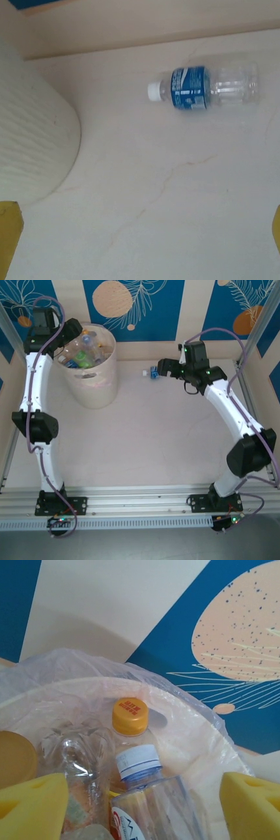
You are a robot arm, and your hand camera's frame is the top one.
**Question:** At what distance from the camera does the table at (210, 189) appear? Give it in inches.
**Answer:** 13.8 in

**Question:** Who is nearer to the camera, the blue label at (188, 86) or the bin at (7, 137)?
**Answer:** the bin

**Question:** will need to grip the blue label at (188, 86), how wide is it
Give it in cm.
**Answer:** 5.5 cm

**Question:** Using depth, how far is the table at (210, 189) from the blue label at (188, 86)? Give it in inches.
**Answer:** 5.7 in

